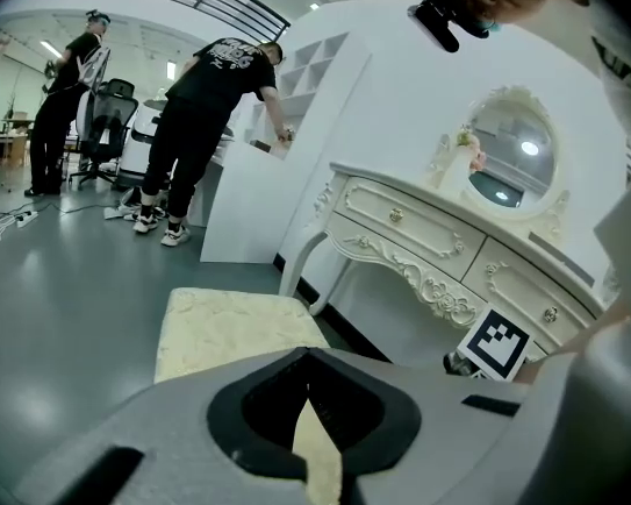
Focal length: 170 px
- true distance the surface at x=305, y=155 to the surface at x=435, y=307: 112 centimeters
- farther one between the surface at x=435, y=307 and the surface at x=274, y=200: the surface at x=274, y=200
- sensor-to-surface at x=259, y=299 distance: 29 centimeters
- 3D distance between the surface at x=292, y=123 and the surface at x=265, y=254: 121 centimeters
